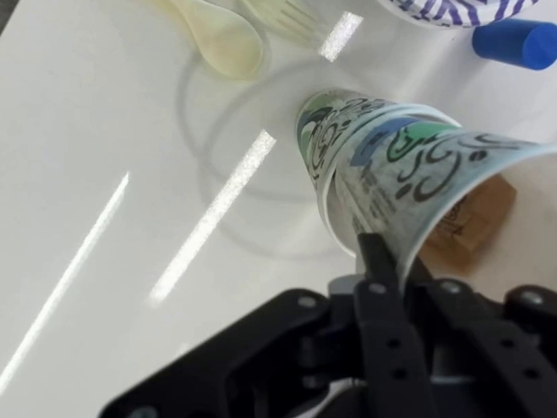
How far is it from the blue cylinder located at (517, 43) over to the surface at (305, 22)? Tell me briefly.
It comes to 5.4 inches.
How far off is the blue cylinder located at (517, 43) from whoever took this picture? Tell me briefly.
Maybe 12.3 inches.
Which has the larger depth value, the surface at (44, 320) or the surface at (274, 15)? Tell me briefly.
The surface at (44, 320), by depth.
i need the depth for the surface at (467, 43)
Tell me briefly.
Estimated at 14.1 inches.
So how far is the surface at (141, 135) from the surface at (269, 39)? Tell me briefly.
approx 4.2 inches
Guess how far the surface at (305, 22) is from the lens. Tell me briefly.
13.0 inches.
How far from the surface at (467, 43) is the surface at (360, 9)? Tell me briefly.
I'd say 3.4 inches.
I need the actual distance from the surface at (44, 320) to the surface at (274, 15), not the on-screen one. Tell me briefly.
Looks like 11.1 inches.
